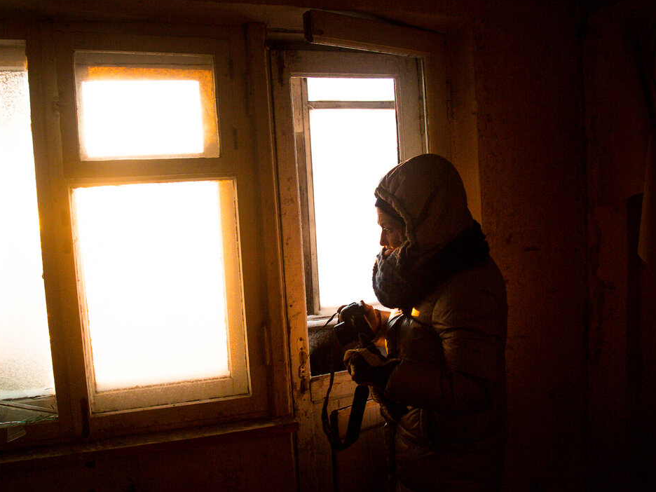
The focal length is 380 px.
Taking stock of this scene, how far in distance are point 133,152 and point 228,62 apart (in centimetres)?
51

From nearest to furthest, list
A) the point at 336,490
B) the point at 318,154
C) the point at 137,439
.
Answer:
the point at 137,439
the point at 336,490
the point at 318,154

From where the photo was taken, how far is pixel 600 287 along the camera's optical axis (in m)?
1.84

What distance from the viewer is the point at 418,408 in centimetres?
123

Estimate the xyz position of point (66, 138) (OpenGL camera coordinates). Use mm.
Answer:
(-945, 388, -1322)

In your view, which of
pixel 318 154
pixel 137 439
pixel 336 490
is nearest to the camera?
pixel 137 439

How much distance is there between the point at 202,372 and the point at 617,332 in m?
1.84

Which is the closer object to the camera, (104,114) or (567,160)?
(104,114)

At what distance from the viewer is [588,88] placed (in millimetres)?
1839

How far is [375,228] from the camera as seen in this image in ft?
6.57

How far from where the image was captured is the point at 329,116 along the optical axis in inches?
79.9

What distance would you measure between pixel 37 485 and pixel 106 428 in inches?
10.7

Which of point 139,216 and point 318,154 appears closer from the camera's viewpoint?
point 139,216

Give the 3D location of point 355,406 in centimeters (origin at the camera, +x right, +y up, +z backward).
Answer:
(9, -55, -131)

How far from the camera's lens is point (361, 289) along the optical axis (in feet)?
6.67

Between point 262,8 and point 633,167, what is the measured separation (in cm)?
165

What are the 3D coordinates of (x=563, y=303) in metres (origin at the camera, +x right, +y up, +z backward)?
(1.07, -0.26, -1.83)

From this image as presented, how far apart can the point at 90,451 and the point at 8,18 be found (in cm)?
157

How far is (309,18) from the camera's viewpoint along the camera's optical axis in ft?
4.79

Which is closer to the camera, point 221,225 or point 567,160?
point 221,225

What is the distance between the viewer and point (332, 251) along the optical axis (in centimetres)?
200

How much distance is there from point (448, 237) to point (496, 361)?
1.27 feet

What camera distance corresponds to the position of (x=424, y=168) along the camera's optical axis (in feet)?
4.07
